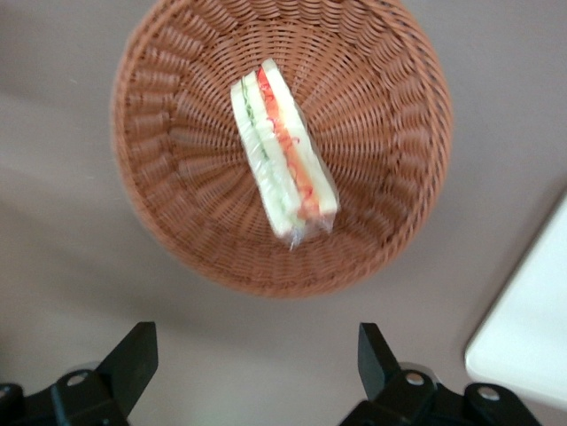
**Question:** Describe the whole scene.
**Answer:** A wrapped sandwich with white bread and red and green filling lies in a round brown wicker basket on a pale grey surface. Two black gripper fingers reach in from the bottom of the view. Part of a flat white object with a rounded corner shows at the right edge.

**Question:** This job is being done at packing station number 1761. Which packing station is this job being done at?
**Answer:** It is being done at packing station 1761.

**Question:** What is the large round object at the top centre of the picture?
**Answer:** A brown wicker basket

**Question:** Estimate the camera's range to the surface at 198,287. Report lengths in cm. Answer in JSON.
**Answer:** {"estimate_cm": 41.9}

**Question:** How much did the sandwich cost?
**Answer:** Can't tell from the photo

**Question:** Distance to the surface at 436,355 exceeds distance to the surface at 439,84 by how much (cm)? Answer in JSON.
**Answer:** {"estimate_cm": 15.9}

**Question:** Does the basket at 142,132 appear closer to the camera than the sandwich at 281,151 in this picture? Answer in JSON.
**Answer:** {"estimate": false}

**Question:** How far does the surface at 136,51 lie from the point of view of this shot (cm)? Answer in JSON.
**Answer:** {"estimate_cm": 27.7}

